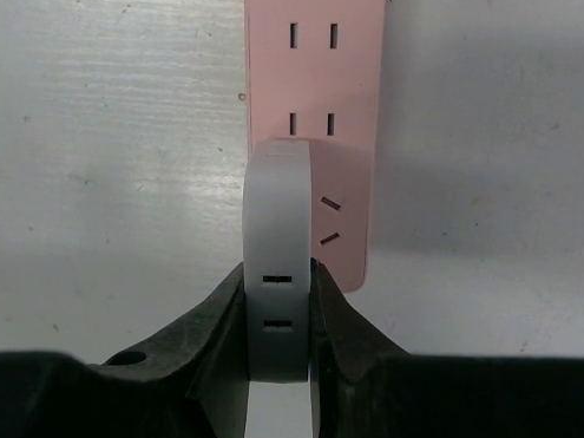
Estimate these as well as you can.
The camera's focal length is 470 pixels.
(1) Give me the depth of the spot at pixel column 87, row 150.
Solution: I'd estimate 7.5 inches.
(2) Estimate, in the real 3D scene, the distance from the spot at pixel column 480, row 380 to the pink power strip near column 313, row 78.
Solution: I'd say 5.2 inches.
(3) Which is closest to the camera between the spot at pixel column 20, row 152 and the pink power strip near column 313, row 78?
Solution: The nearer one is the pink power strip near column 313, row 78.
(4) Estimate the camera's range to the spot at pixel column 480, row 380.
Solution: It's about 1.3 inches away.
